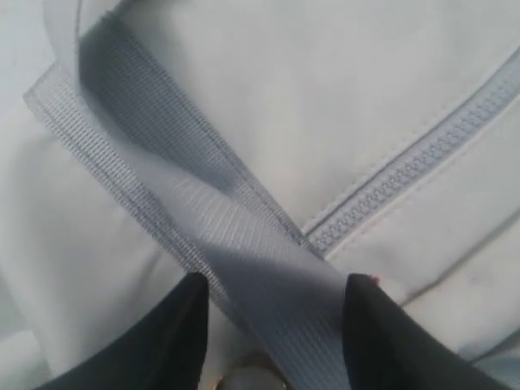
- forward distance from the fingertips along the gripper's axis to the bag at [343, 85]: 5.3 centimeters
- the bag at [343, 85] vertical misalignment, end effector frame: 5.3 centimeters up
- the bag at [343, 85] left-right relation to gripper: right
